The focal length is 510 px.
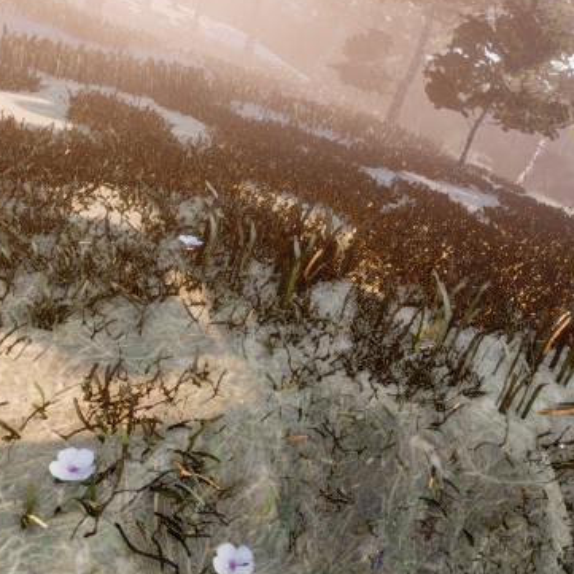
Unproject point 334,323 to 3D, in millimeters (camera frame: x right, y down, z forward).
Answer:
(666, 451, 6730)

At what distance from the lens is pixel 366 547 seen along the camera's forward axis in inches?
186

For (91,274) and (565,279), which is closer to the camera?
(91,274)

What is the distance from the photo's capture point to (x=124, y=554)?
3574mm

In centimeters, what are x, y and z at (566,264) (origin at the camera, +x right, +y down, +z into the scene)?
(666, -53, 1127)

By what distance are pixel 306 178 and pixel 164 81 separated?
1424cm

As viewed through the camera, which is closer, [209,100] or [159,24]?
[209,100]

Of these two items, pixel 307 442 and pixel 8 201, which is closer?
pixel 307 442

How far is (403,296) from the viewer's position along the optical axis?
8370mm

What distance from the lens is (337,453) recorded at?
5.30 meters

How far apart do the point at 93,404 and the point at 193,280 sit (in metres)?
2.15

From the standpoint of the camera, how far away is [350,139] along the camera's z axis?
28.0m

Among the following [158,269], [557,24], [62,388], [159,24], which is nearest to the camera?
[62,388]

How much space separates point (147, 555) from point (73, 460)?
0.76 m

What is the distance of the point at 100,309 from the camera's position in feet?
18.4

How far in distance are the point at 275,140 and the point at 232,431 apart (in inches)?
549

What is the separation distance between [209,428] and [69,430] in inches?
42.3

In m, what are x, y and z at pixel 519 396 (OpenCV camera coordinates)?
(3.00, 1.39, 6.35)

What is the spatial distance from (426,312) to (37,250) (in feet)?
17.9

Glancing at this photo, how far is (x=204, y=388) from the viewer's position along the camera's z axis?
4.88 meters

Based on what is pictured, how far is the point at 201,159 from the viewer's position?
1139cm

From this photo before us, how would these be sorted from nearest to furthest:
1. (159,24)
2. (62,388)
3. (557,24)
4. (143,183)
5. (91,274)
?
(62,388)
(91,274)
(143,183)
(557,24)
(159,24)

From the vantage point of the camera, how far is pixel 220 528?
15.0 feet
